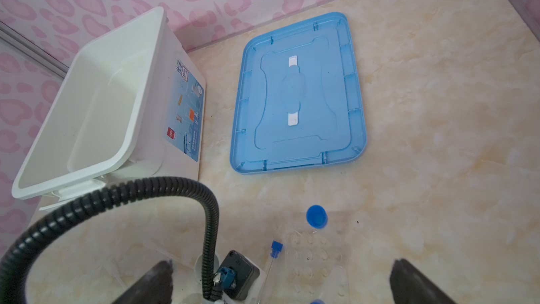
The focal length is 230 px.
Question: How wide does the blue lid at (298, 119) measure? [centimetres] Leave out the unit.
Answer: 25.1

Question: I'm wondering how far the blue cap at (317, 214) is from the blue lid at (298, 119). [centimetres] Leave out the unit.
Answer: 25.6

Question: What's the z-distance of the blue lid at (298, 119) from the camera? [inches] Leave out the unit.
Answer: 16.5

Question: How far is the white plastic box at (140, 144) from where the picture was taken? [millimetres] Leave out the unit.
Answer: 313

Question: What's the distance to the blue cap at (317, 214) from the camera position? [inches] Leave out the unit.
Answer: 7.1

